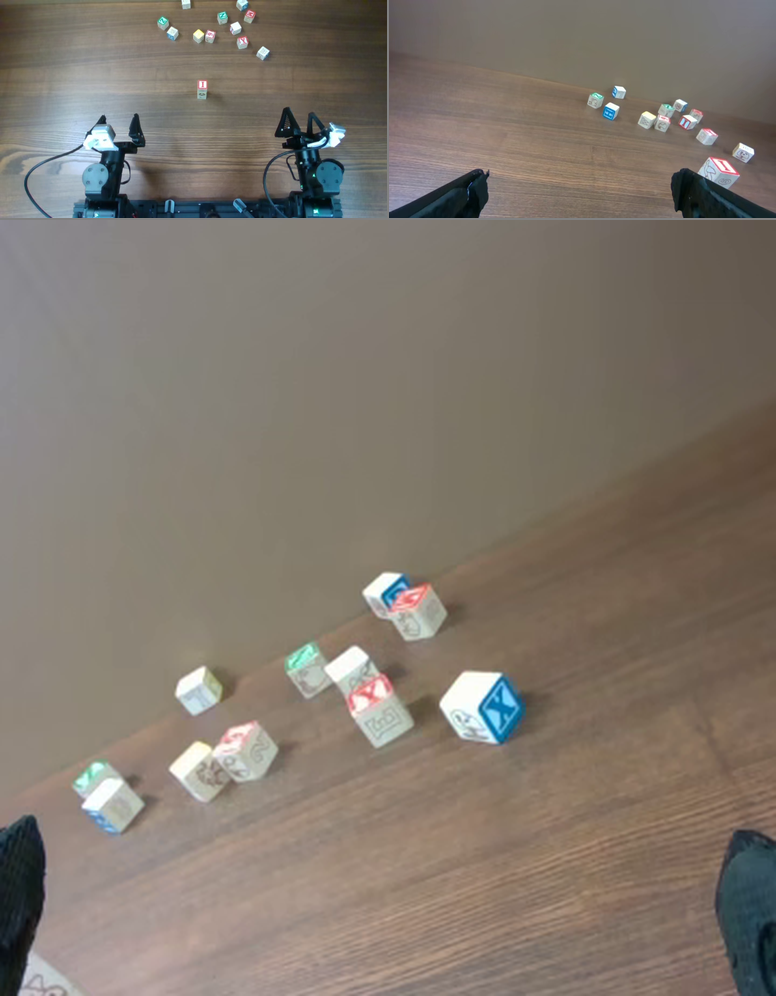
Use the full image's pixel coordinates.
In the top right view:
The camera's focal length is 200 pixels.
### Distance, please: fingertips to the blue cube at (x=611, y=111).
around 40.2 centimetres

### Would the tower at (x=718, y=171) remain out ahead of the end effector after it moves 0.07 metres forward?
yes

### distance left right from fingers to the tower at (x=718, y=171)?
right by 19.2 centimetres

